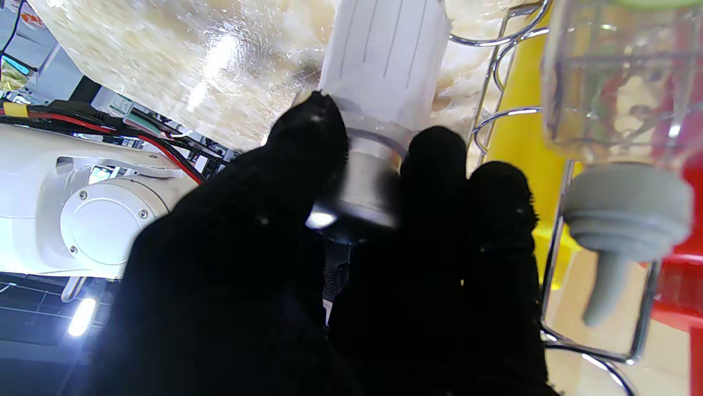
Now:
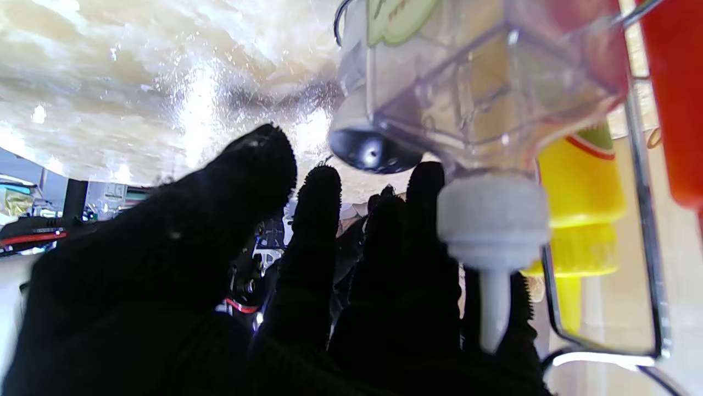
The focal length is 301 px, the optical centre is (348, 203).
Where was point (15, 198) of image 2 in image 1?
[10, 74]
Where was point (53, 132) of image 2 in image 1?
[106, 28]
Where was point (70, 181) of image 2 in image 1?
[84, 79]
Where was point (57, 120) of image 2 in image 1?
[120, 19]
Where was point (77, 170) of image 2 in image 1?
[99, 71]
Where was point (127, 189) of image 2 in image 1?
[132, 109]
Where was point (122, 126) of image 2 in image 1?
[177, 50]
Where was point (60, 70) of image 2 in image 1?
out of view
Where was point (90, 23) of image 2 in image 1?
out of view
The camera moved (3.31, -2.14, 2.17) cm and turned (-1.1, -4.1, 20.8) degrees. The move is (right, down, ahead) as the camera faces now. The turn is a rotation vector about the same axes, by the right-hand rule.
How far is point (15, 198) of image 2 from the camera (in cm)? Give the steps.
In image 1: (10, 74)
Lens distortion: too large to triangulate
Estimated depth ~ 113.7 cm
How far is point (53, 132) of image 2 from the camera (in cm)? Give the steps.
In image 1: (106, 28)
Lens distortion: small
Without the rotation = (106, 28) rotated by (1.1, 4.1, -20.8) degrees = (94, 120)
Parallax in x = 94 - 53 = 41 px
Pixels from centre = 94 - 348 = -254 px
Depth = (focal length * move right - pixels from centre * move ahead) / parallax = (301 * 3.31 - (-254) * 2.17) / 41 = (996.31 - (-551.18)) / 41 = 1547.49 / 41 = 37.7 cm
